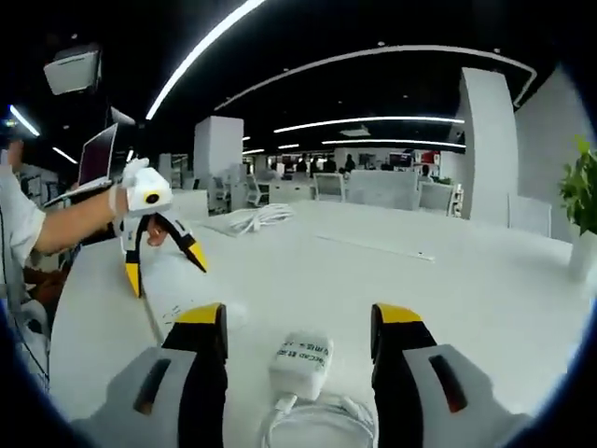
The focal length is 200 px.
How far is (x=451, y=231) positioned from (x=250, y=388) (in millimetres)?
676

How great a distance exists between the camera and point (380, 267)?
1.023ft

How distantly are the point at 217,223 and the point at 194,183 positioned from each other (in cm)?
271.8

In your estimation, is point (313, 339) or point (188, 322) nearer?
point (188, 322)

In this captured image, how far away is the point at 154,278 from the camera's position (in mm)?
240

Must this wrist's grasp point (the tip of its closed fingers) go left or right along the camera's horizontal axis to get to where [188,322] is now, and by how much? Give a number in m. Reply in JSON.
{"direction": "left", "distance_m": 0.066}

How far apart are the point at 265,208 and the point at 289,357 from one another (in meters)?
0.50

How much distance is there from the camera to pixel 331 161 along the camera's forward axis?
4.64m

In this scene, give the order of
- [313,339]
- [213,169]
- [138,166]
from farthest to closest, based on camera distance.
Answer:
[213,169], [138,166], [313,339]

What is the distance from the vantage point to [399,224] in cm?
58.8

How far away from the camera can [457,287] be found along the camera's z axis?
0.709 ft

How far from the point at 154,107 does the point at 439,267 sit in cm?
471.5

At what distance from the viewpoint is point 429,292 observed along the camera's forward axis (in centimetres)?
22.2

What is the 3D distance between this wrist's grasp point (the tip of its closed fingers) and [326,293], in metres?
0.13

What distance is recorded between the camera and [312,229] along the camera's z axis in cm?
55.0

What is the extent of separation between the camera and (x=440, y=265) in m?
0.29

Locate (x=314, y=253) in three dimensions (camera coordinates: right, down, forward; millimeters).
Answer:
(31, 60, 382)

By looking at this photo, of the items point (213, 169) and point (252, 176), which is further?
point (213, 169)

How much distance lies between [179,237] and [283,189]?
2.87m

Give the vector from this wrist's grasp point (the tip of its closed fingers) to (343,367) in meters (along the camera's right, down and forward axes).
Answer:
(0.026, 0.066, 0.002)

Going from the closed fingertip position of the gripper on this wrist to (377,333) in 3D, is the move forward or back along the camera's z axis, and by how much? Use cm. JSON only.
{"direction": "back", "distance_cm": 4.7}

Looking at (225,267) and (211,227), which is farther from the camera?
(211,227)

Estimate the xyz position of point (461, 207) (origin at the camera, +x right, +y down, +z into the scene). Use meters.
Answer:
(2.367, -0.221, 2.150)

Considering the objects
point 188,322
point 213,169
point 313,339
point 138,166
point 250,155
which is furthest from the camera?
point 250,155

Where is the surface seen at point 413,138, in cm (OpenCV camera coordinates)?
(277.2, -203.3, 386.4)

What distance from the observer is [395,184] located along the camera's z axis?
43.74 inches

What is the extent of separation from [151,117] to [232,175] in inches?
100.40
